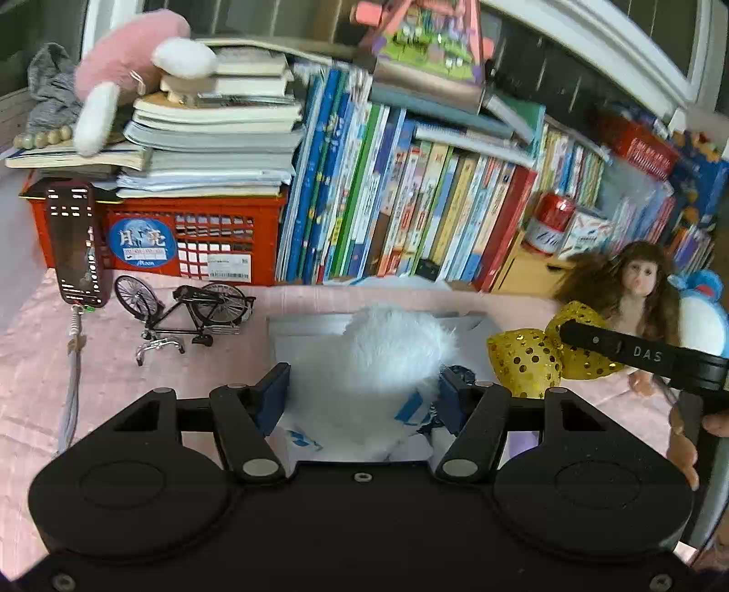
How far from the spot at (81, 271) is the red lattice plastic crate near (191, 236) (meters)?
0.160m
At which pixel can you see a small black metal model bicycle, and how far away, in meters?
(191, 314), 0.363m
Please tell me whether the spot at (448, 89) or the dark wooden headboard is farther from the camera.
No dark wooden headboard visible
What depth does the camera see the fuzzy pink-and-white plush rabbit at (meters)?
0.247m
The spot at (491, 331) is how far from the camera (meters)?
0.450m
If I'm looking through this camera, how far away is the spot at (623, 403) (meters)?
0.402m
Give the pixel coordinates of a flat grey tray.
(310, 333)
